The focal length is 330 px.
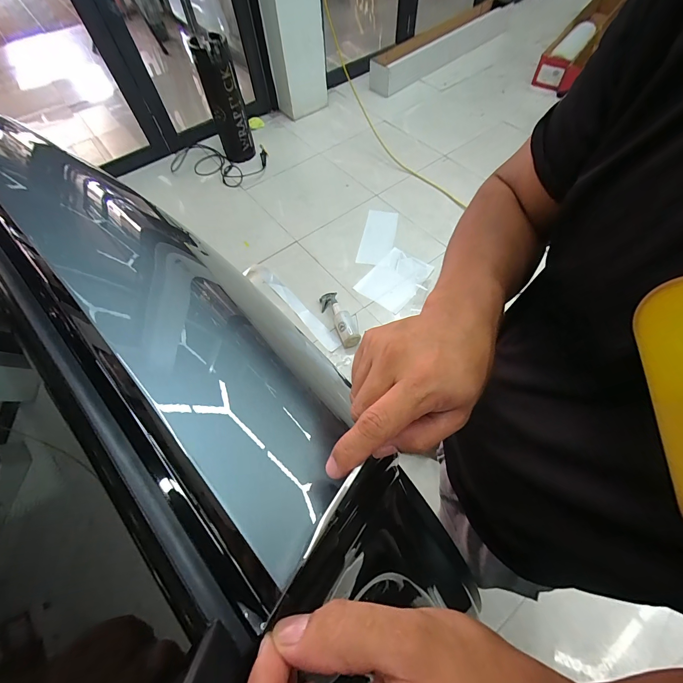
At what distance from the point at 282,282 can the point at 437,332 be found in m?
1.576

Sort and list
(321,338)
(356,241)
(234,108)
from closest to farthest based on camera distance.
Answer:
1. (321,338)
2. (356,241)
3. (234,108)

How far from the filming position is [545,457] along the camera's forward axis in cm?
27.4

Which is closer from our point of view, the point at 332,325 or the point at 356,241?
the point at 332,325

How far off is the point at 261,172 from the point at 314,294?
1188mm

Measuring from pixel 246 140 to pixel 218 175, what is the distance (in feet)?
1.204

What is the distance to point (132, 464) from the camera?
0.575ft

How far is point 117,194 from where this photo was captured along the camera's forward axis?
22.20 inches

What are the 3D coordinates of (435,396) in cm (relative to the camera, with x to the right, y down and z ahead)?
(5.3, 3.1, 18.4)

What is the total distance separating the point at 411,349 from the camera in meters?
0.193

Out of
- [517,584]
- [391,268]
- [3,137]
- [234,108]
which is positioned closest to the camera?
[517,584]

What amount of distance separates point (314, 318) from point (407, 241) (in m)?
0.695

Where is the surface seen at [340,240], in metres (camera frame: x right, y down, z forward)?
(-0.002, -0.596, 1.939)

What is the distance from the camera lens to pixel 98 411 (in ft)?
0.622

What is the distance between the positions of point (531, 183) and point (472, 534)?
0.507 m

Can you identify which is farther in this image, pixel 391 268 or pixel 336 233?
pixel 336 233

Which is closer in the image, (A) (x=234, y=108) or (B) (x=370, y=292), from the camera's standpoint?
(B) (x=370, y=292)

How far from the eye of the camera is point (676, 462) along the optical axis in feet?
0.328

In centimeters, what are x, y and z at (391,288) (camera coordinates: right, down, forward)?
(26.1, -27.4, 168.3)

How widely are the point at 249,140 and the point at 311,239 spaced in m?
1.002

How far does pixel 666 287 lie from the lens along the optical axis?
0.098 meters

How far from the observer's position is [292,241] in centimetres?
191.9

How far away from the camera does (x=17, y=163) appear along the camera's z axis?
0.703 metres
